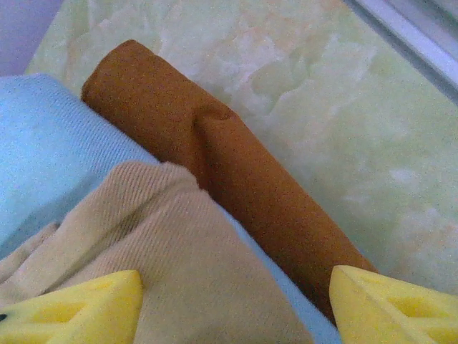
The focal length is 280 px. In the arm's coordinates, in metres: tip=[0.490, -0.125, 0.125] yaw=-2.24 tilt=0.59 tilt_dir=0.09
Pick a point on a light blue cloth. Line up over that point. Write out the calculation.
Light blue cloth: pixel (57, 136)
Where the gripper would land: (241, 276)
Error right in the image: about -0.080 m
Error up in the image: about 0.053 m
Image right, in the arm's axes = (cos(yaw), sin(yaw)) = (cos(-2.24), sin(-2.24)) = (-0.620, -0.784)
Image up, in the arm's axes = (-sin(yaw), cos(yaw)) = (0.784, -0.620)
Move = error right * image right + error up * image up = -0.080 * (-0.620, -0.784) + 0.053 * (0.784, -0.620) = (0.091, 0.030) m
Goal = tip + move = (0.490, -0.125) + (0.091, 0.030) = (0.581, -0.095) m
Length of the move = sqrt(0.091^2 + 0.030^2) = 0.096 m
Already lined up (within 0.02 m)? 0.096 >= 0.02, so no
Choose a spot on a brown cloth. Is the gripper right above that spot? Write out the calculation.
Brown cloth: pixel (236, 165)
Where the gripper would land: (241, 276)
Error right in the image: about -0.021 m
Error up in the image: about 0.039 m
Image right, in the arm's axes = (cos(yaw), sin(yaw)) = (cos(-2.24), sin(-2.24)) = (-0.620, -0.784)
Image up, in the arm's axes = (-sin(yaw), cos(yaw)) = (0.784, -0.620)
Move = error right * image right + error up * image up = -0.021 * (-0.620, -0.784) + 0.039 * (0.784, -0.620) = (0.044, -0.008) m
Goal = tip + move = (0.490, -0.125) + (0.044, -0.008) = (0.534, -0.133) m
Length of the move = sqrt(0.044^2 + (-0.008)^2) = 0.045 m
Lined up (within 0.02 m)? 0.045 >= 0.02, so no
